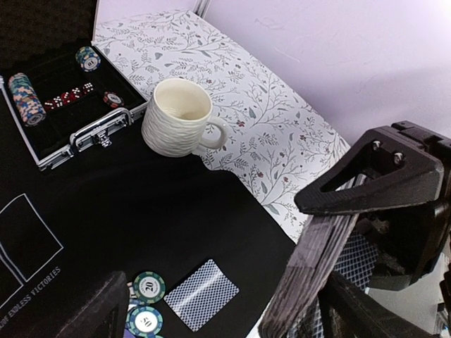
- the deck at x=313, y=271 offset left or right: right: 3.6 cm
